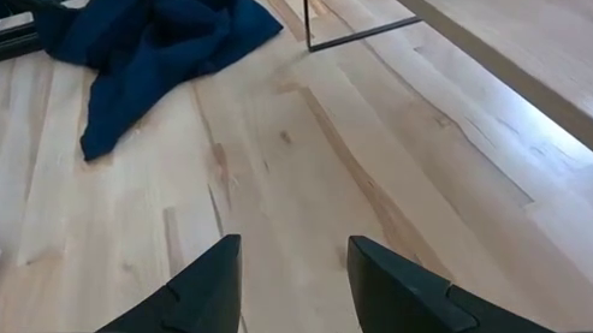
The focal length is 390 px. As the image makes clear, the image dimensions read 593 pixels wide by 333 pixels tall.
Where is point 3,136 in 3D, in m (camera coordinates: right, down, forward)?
(-0.351, -0.036, 0.441)

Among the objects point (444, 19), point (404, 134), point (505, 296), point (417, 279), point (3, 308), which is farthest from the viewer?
point (404, 134)

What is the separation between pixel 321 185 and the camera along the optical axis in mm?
339

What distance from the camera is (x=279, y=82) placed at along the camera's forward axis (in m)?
0.450

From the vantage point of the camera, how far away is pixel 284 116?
40.8 cm

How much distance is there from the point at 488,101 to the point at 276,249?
25.1 cm

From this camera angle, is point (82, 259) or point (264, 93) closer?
point (82, 259)

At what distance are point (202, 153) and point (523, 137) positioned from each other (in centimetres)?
29.0

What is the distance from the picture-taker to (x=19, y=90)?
0.510 m

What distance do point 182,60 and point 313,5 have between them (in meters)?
0.218

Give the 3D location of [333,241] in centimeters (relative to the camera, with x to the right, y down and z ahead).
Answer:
(2.8, 5.7, 30.1)

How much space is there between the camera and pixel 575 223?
0.953 ft

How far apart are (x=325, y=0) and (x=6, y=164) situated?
0.463 metres

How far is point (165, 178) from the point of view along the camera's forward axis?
1.192 ft

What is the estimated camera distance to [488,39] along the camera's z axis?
0.197 m

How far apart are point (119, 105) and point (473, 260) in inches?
14.66

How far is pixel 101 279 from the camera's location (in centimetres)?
29.4

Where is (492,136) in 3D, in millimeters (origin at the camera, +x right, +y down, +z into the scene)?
(171, -26, 357)

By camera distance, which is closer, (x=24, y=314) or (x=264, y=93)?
(x=24, y=314)

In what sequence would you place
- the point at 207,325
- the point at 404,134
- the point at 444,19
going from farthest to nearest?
the point at 404,134 > the point at 444,19 > the point at 207,325

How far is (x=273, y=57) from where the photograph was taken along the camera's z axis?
1.600 feet

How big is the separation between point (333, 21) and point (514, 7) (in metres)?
0.344

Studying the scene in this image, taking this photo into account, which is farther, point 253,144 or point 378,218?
point 253,144
